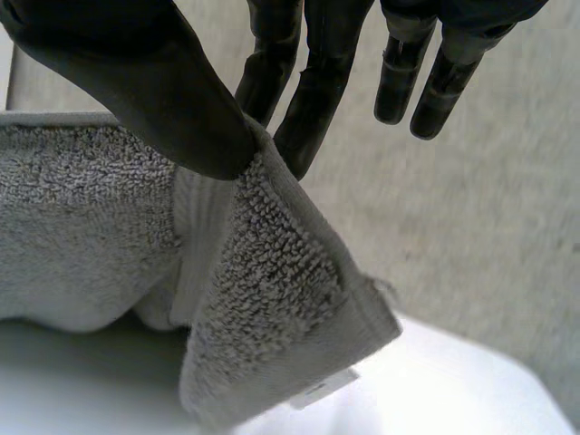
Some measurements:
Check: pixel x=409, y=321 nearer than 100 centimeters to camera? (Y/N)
Y
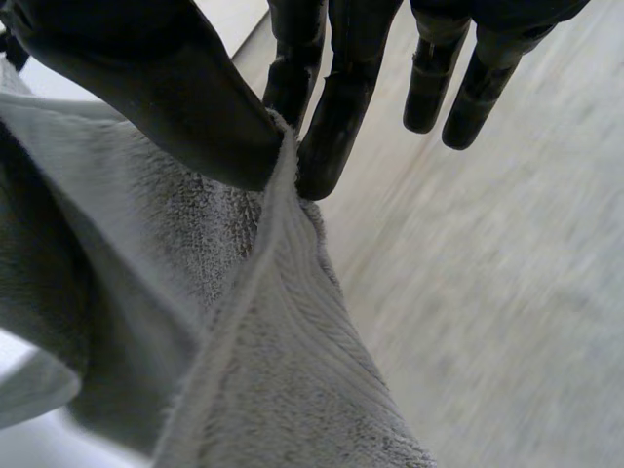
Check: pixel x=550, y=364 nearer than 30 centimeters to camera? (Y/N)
N
